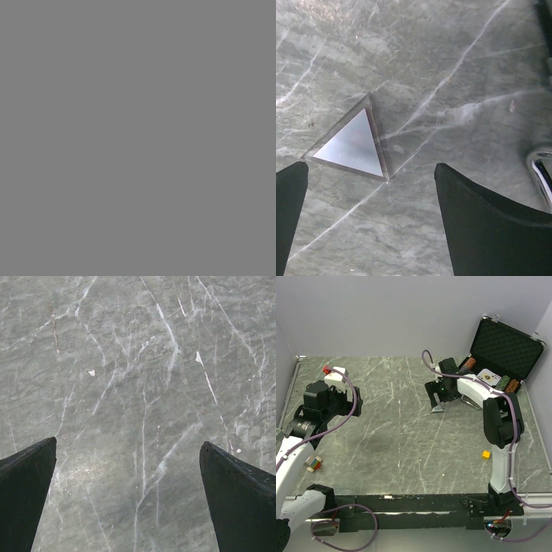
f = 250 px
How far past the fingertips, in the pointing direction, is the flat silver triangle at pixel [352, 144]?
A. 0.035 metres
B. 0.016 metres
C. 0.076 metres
A
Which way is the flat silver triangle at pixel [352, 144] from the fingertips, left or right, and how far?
left: 0.015 metres
